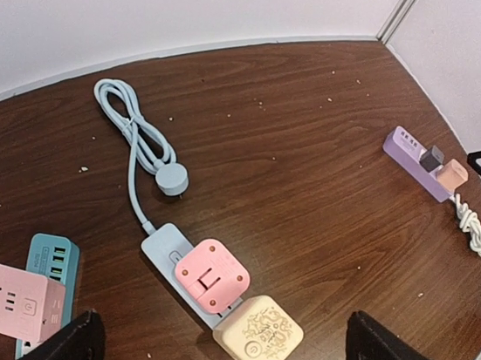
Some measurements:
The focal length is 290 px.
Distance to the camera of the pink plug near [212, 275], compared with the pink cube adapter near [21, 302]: farther.
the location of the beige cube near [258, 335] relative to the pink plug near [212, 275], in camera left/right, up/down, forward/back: 40 mm to the right, 35 mm down and 55 mm back
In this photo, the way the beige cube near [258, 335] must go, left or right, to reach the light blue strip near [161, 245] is left.
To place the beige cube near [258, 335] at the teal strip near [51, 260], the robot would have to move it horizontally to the left in the image.
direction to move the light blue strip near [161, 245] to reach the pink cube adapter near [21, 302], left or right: left
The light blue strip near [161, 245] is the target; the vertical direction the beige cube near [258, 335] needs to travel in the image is up.
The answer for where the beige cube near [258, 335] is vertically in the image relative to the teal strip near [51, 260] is down.
